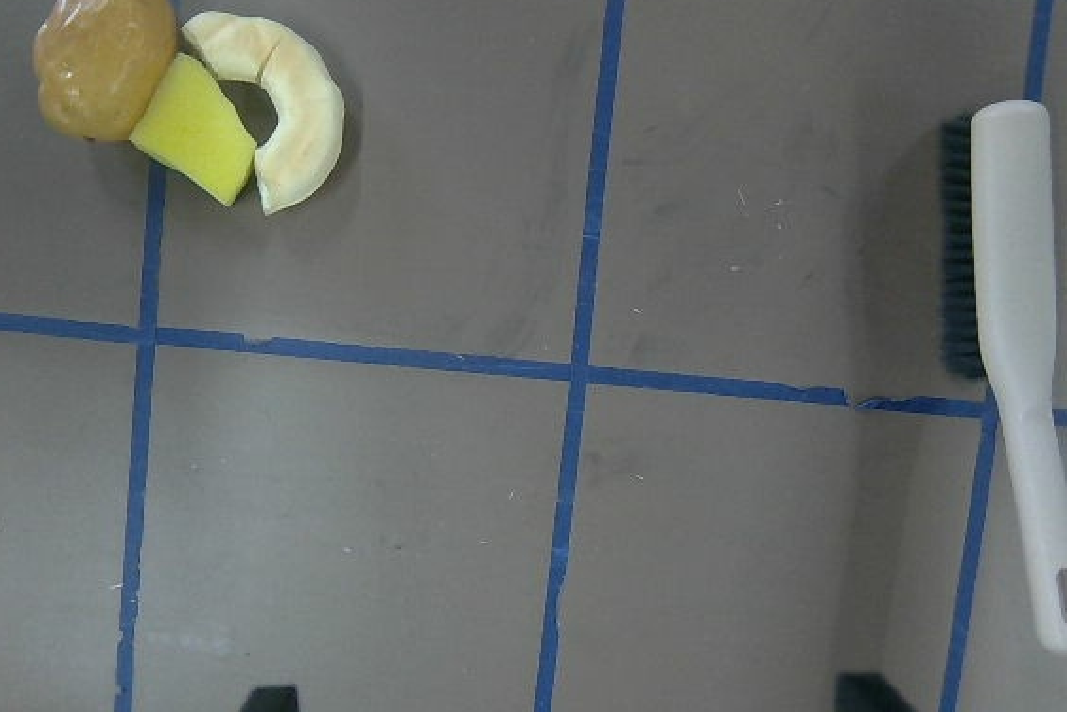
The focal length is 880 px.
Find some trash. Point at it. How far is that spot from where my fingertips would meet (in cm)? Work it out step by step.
Where the fingertips would meet: at (560, 700), depth ≈ 16.0 cm
Trash: at (188, 106), depth ≈ 45.6 cm
Ahead = object depth − fingertip depth = 45.6 − 16.0 = 29.6 cm
Right of the fingertips ≈ -17.1 cm
Down from the fingertips ≈ -20.1 cm
Total distance = √(ahead² + right² + down²) = √(29.6² + (-17.1)² + (-20.1)²) = 39.7 cm
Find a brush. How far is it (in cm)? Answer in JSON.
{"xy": [1020, 360], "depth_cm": 43.8}
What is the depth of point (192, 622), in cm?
50.6
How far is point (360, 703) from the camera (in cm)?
51.1
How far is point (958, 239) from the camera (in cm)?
48.8
